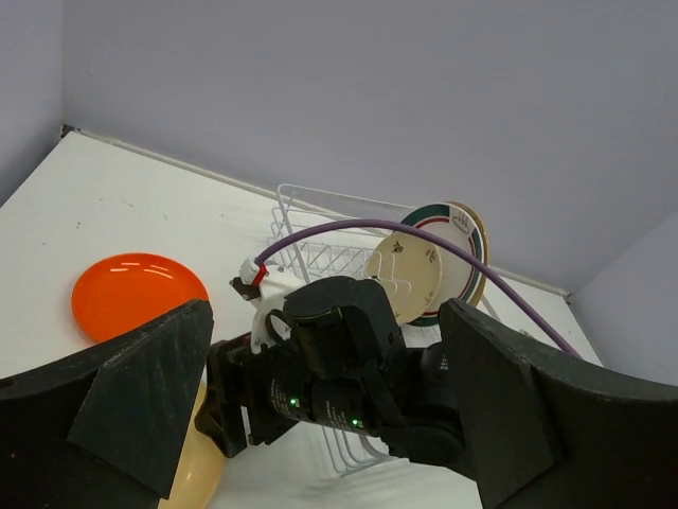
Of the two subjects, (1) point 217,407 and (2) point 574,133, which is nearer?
(1) point 217,407

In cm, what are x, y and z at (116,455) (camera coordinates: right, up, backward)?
(-4.8, -4.1, -8.7)

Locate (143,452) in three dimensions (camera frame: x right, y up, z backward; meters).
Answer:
(-0.048, -0.046, -0.099)

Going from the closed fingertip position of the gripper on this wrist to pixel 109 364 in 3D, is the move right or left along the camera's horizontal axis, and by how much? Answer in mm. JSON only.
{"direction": "left", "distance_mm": 43}

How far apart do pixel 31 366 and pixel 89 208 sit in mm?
247

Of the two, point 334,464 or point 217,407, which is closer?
point 217,407

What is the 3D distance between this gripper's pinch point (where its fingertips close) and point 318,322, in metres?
0.125

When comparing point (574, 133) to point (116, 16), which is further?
point (574, 133)

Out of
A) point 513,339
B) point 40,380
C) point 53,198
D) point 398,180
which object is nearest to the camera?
point 40,380

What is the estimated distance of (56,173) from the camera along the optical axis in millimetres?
583

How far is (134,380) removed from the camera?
9.4cm

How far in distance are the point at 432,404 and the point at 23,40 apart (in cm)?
61.8

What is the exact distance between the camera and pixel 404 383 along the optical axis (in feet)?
0.946

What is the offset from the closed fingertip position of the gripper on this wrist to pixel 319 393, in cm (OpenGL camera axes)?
(-1.1, -8.3, -15.9)

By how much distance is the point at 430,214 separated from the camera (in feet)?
2.197

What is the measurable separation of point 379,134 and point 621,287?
0.691m

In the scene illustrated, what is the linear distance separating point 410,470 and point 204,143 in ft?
1.998

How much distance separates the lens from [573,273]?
1018 mm

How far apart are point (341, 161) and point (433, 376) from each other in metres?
0.557

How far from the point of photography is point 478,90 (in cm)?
68.7

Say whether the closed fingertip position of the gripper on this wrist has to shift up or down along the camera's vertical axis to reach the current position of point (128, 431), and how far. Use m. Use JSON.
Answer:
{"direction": "down", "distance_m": 0.022}

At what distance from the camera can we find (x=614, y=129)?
74.8cm

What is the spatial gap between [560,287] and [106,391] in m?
1.143

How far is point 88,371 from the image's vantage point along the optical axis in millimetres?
82

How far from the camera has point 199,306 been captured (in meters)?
0.139

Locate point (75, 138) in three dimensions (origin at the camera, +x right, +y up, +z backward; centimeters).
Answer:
(-42.5, 19.5, -65.4)

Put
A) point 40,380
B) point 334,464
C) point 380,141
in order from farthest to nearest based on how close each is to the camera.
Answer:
point 380,141, point 334,464, point 40,380
